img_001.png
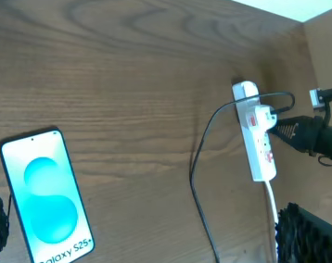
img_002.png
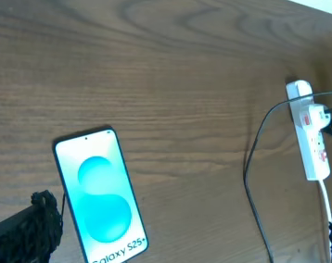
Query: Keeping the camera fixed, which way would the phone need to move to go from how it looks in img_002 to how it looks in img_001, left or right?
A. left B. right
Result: A
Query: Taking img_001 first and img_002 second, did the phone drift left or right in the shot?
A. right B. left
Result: A
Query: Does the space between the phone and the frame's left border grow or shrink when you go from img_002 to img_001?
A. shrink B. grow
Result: A
